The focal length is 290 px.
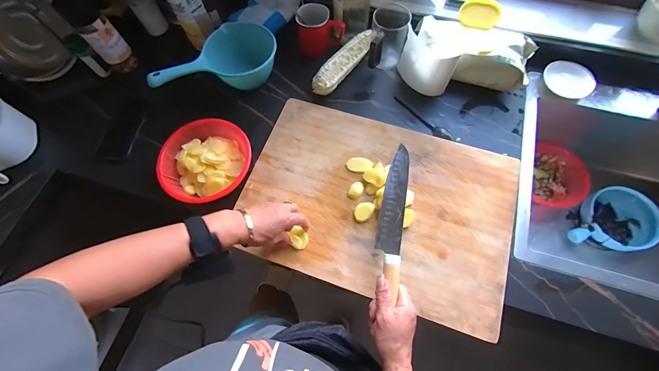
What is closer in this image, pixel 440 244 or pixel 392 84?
pixel 440 244

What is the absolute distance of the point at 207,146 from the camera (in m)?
0.593

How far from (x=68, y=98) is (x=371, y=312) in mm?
828

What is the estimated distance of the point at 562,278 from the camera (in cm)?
51.5

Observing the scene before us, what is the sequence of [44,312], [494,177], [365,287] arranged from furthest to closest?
[494,177], [365,287], [44,312]

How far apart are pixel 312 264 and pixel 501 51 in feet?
1.863

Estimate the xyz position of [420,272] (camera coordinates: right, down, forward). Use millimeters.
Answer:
(157, 150, 502)

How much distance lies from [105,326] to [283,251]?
1019 mm

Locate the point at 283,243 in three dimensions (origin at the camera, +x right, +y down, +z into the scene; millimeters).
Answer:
(-83, 104, 521)

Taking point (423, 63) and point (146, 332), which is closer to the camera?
point (423, 63)

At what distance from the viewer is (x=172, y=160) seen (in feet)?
1.889

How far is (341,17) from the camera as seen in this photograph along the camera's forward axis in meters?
0.652

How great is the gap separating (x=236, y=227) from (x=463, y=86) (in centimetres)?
57.3

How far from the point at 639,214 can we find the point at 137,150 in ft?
3.884

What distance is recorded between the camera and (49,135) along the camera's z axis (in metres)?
0.660

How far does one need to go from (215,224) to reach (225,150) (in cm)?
23.4

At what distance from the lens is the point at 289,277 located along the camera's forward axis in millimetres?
1212

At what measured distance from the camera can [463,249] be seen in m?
0.516

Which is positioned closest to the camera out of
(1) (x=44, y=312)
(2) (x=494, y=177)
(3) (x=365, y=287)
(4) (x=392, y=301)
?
(1) (x=44, y=312)

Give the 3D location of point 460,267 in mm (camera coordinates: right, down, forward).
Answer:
(227, 143, 505)

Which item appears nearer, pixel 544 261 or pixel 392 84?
pixel 544 261

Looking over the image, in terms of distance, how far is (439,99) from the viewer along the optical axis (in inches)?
25.76

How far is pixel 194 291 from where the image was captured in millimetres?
1168
